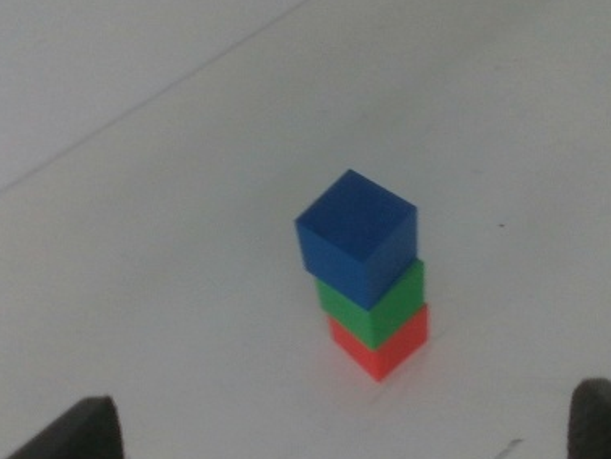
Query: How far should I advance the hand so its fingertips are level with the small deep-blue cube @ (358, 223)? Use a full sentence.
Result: The forward offset of the small deep-blue cube @ (358, 223) from the gripper's fingertips along the approach axis is 29.8 centimeters.
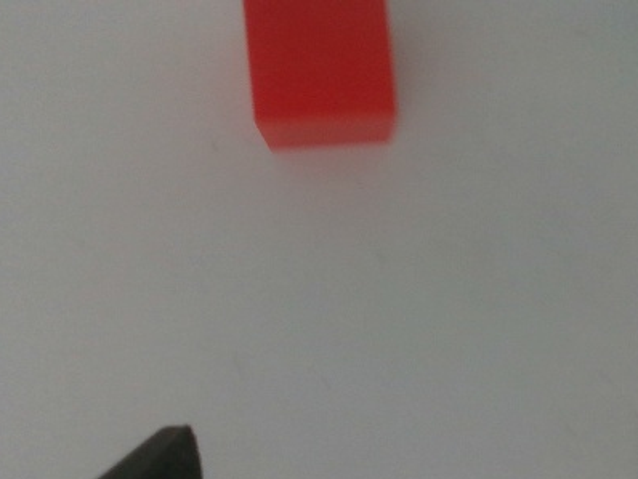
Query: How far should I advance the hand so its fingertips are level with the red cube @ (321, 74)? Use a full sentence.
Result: The forward offset of the red cube @ (321, 74) from the gripper's fingertips along the approach axis is 17.1 centimeters.
